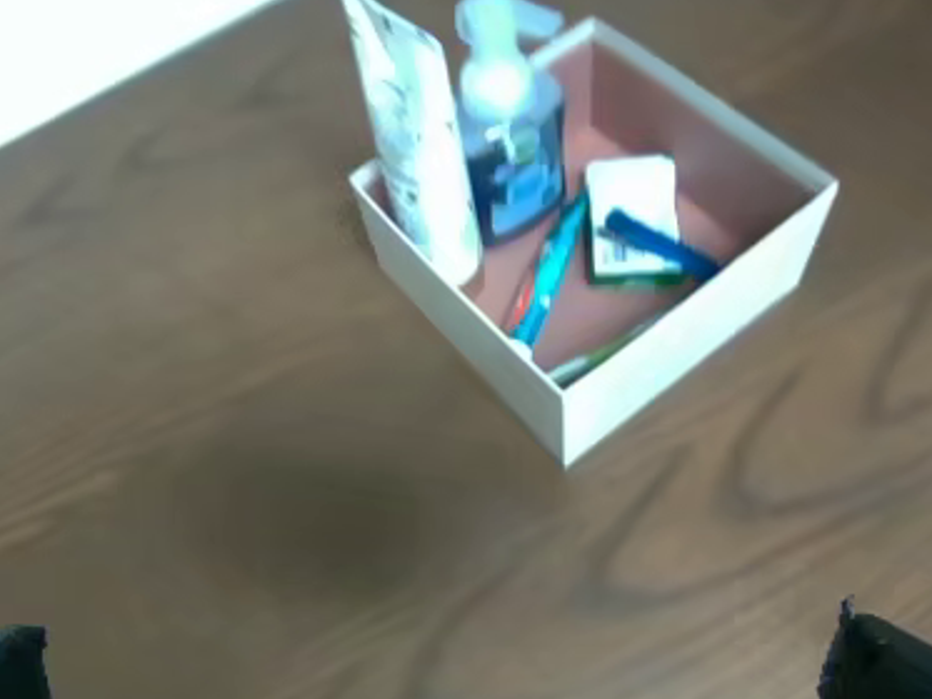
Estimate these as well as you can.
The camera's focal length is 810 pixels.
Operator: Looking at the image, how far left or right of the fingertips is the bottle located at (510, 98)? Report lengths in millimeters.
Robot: right: 50
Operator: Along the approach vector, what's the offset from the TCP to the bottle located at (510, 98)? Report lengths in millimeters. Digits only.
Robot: 396
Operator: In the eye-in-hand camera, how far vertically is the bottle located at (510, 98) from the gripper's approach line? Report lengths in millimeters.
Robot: up: 14
